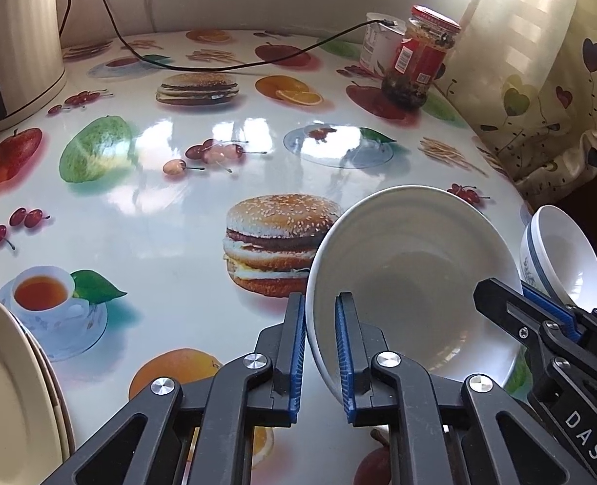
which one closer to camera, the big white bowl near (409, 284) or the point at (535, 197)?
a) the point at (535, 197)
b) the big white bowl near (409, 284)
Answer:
b)
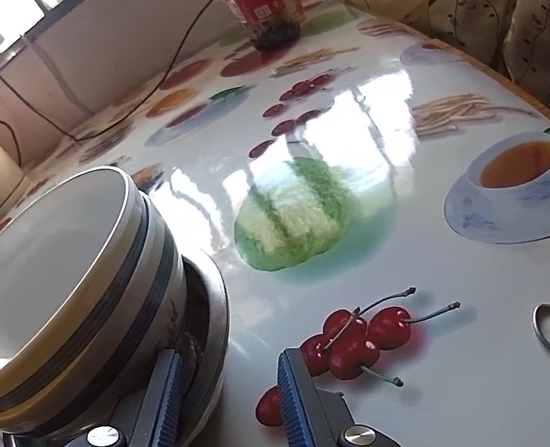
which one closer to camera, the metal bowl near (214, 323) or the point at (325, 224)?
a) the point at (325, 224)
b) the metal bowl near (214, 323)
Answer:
b)
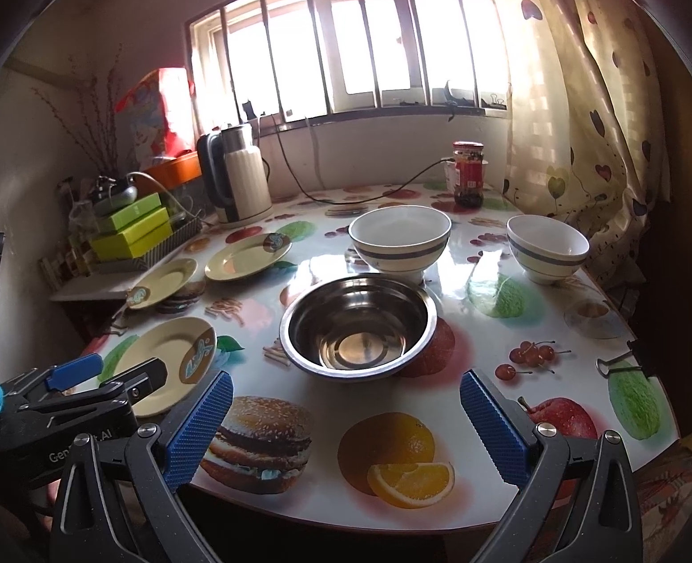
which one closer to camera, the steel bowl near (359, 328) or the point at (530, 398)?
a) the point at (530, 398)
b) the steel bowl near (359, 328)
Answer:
a)
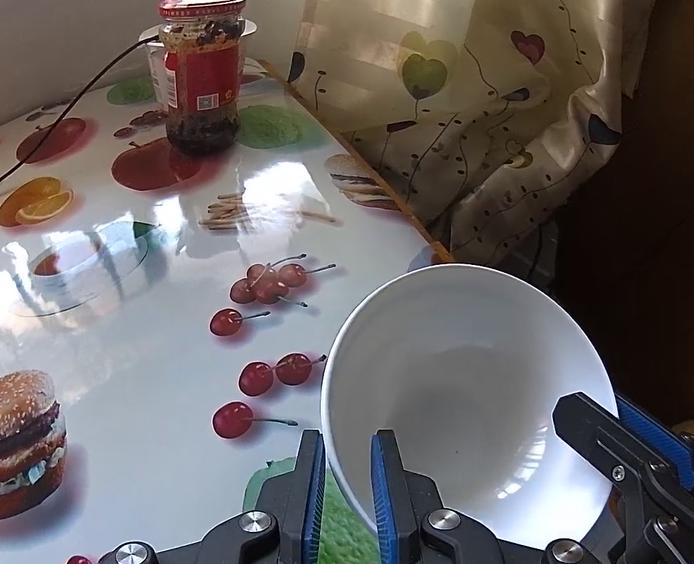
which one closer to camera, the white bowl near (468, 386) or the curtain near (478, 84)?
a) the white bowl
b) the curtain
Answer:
a)
